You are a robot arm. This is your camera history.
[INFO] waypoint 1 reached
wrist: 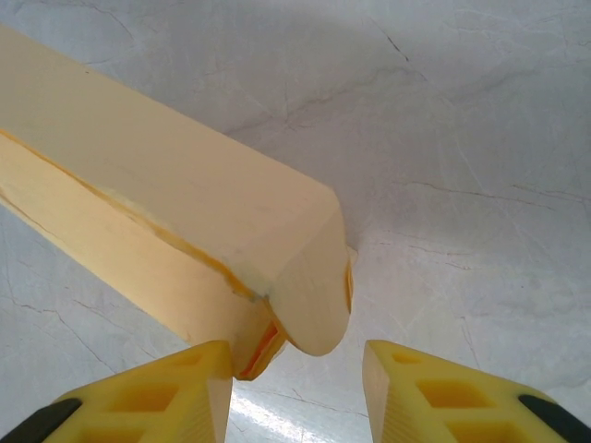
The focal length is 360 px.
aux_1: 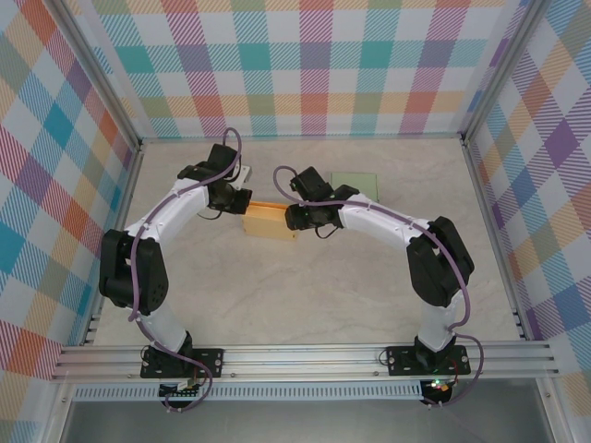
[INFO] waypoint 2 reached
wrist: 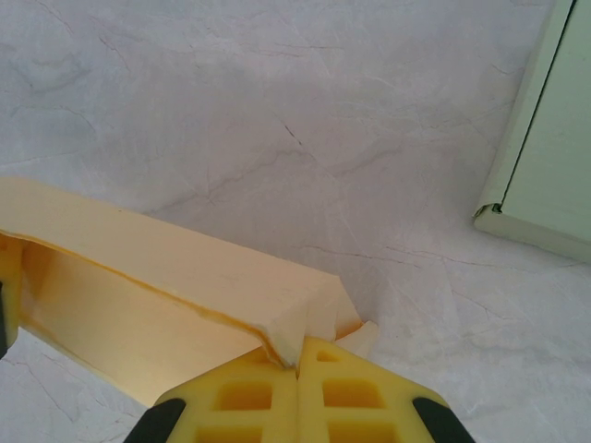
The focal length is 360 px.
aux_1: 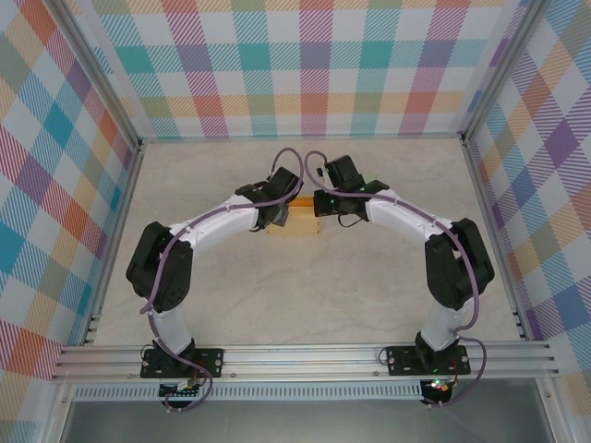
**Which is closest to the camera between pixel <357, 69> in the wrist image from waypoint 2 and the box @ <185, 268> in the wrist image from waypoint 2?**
the box @ <185, 268> in the wrist image from waypoint 2

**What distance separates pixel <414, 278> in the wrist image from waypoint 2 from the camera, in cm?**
19.3 centimeters

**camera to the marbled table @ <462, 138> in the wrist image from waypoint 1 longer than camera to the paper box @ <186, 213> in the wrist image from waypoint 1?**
yes

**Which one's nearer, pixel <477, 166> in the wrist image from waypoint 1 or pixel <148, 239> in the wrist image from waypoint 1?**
pixel <148, 239> in the wrist image from waypoint 1

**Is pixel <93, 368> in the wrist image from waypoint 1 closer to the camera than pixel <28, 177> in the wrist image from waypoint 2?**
yes

